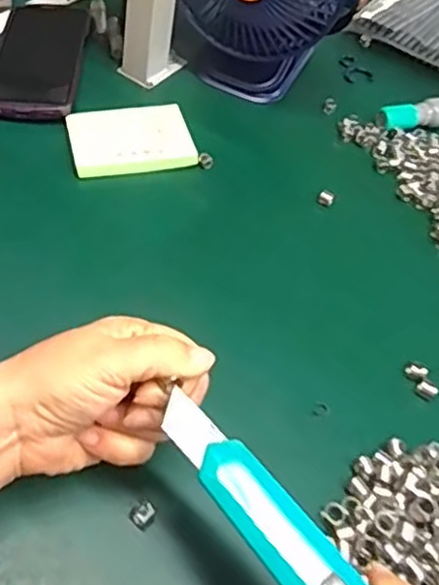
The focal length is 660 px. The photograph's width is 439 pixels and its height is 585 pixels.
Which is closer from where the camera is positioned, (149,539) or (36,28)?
(149,539)

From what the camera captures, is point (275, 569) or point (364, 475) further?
point (364, 475)

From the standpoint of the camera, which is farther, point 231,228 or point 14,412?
point 231,228

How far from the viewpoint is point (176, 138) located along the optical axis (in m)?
0.514

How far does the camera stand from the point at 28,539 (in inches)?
13.11

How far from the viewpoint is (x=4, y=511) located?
1.101ft

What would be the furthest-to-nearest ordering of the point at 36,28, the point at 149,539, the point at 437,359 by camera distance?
the point at 36,28
the point at 437,359
the point at 149,539

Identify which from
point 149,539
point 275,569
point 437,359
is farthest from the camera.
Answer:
point 437,359

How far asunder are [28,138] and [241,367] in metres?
0.245

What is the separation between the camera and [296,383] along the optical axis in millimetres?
418

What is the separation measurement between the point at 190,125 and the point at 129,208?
0.101m

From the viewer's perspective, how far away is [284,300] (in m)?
0.462

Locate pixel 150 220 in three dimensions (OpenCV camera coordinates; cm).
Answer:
(-5.0, -5.4, 47.9)

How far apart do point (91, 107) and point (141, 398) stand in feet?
1.006

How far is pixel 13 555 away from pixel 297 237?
0.280 meters

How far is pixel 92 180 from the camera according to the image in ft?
1.590

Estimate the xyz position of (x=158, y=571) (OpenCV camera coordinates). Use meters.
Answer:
(-0.031, 0.127, 0.340)

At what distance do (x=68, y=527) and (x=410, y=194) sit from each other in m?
0.351

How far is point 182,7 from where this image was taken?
20.88 inches

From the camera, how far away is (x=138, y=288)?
0.451 metres

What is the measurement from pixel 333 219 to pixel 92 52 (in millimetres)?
265

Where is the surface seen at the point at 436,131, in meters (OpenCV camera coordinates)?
(0.188, -0.143, 0.587)

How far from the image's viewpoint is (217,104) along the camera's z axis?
568mm
